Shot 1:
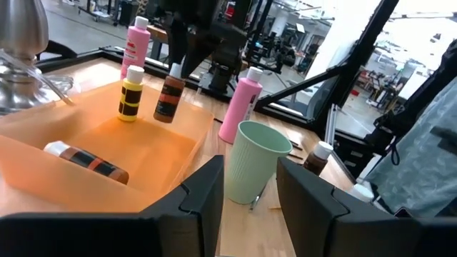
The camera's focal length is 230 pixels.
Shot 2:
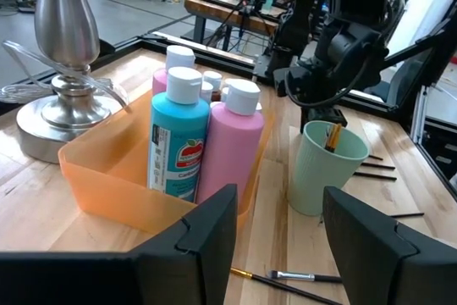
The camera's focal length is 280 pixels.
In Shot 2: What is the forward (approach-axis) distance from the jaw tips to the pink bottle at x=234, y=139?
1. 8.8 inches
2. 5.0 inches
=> 2
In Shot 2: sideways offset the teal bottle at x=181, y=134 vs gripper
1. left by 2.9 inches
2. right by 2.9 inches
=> 1
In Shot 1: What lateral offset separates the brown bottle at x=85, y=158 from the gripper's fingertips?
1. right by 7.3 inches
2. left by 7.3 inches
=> 2
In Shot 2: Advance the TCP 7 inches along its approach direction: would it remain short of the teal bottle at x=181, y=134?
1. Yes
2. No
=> 2
